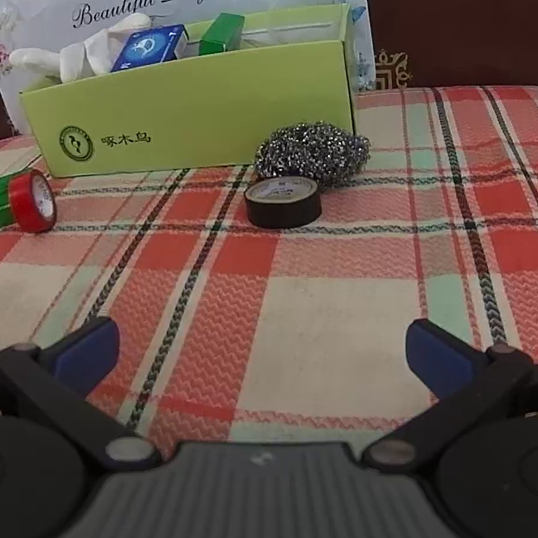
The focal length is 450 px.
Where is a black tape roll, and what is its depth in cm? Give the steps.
Pixel: (277, 203)
Opposite edges: (246, 206), (320, 198)
Size in pixels = sqrt((320 - 246)^2 + (206 - 198)^2) = 74 px
Real size: about 4.4 cm
Depth = focal length * real size / size in pixels = 450 * 4.4 / 74 = 26.8 cm
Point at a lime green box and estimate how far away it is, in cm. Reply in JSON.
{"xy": [204, 110], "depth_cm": 32.0}
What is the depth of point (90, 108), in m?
0.338
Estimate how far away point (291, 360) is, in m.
0.188
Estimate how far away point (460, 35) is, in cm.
39.7
